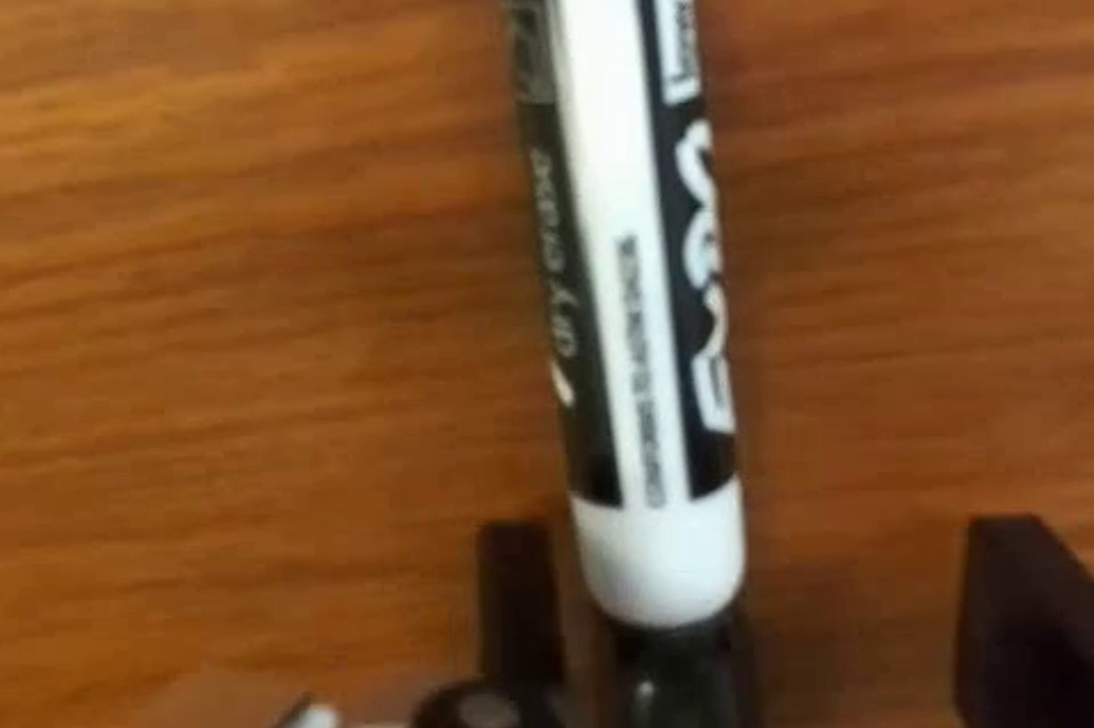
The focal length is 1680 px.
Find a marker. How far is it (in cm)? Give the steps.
Pixel: (622, 165)
Opposite edges: (538, 238), (720, 222)
Size in the image = sqrt((720 - 538)^2 + (238 - 222)^2) = 183 px
True size: about 1.9 cm
Distance from the camera = focal length * true size / size in the image = 1680 * 1.9 / 183 = 17.4 cm
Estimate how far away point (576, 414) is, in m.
0.177
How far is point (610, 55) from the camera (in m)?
0.160
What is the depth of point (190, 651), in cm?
19.5
